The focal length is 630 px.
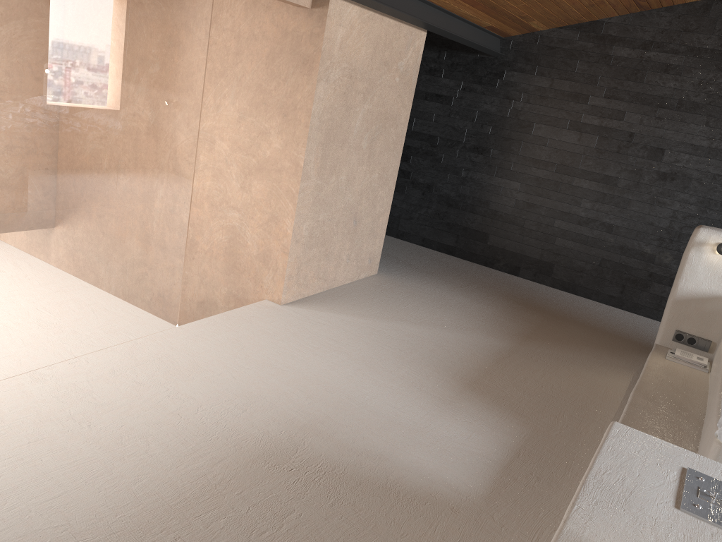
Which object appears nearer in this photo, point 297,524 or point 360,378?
point 297,524

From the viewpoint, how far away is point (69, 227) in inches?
118

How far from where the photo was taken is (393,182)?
5440 mm

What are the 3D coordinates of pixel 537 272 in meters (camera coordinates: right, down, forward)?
(1.82, 0.03, 6.45)

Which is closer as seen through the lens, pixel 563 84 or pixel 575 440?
pixel 575 440

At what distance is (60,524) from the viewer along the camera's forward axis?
217cm

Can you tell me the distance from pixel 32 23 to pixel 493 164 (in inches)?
188

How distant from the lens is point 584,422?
366cm

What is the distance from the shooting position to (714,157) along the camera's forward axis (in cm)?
552

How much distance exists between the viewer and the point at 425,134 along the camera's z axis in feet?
22.3

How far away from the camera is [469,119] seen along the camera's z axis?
6540 mm

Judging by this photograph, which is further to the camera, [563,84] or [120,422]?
[563,84]

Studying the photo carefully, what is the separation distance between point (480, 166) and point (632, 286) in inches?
75.7

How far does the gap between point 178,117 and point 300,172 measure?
1.07 meters

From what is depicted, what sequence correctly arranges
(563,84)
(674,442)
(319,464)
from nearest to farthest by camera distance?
(319,464) < (674,442) < (563,84)

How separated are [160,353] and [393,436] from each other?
1377 millimetres

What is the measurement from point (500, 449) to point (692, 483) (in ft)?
3.93

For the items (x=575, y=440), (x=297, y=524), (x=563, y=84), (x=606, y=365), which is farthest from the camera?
(x=563, y=84)

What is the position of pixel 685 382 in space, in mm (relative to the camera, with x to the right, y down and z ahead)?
(2076, 723, 3998)

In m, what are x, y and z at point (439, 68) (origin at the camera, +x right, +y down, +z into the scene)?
(0.83, -2.13, 6.60)

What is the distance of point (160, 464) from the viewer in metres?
2.58

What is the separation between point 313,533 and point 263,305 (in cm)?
228

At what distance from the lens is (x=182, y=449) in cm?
270
